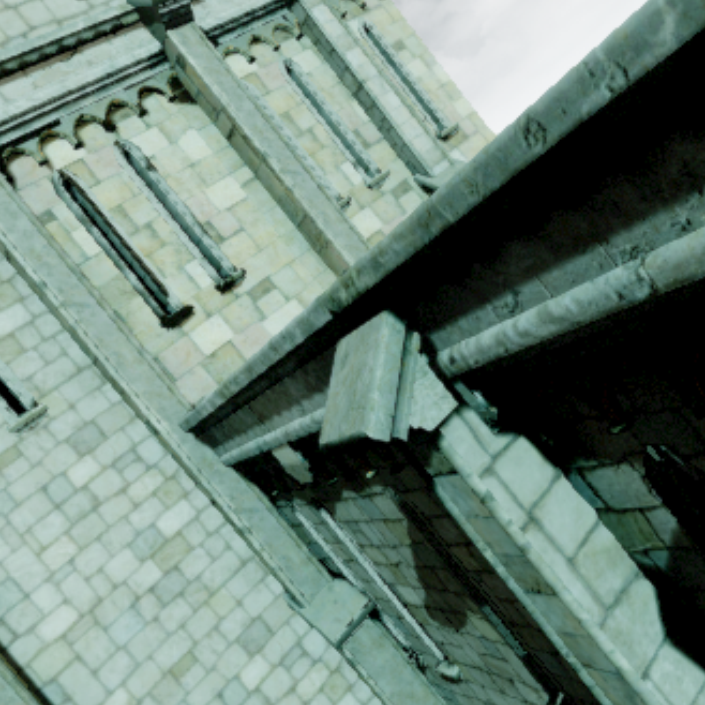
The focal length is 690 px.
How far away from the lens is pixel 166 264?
9828mm

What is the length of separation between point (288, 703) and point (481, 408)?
6541 mm

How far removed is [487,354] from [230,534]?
6.57 metres

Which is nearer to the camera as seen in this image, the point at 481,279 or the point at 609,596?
the point at 481,279

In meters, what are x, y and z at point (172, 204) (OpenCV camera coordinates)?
(-2.61, -2.19, 10.11)

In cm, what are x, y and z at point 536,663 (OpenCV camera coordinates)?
(169, 281, 628)

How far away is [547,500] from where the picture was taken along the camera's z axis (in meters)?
3.96

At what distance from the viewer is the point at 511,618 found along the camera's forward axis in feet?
19.5

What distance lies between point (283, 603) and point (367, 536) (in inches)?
94.4

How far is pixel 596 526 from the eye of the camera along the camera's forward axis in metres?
4.03

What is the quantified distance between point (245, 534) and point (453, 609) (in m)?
3.06

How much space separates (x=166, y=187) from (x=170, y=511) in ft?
15.0

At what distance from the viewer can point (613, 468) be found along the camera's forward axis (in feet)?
12.0

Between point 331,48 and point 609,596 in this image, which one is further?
point 331,48

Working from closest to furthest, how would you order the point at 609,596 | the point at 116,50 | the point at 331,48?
the point at 609,596, the point at 116,50, the point at 331,48

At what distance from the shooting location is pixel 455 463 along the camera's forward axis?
3.84 m

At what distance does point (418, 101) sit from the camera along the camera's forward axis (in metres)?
12.5

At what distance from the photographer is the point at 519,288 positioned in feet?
9.83

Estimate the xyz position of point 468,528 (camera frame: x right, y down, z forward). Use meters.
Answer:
(0.72, 1.08, 4.25)

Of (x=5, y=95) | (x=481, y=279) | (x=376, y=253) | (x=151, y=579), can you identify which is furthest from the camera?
(x=5, y=95)

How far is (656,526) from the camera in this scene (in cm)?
369

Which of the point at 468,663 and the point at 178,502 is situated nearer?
the point at 468,663

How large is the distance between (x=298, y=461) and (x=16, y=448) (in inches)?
156
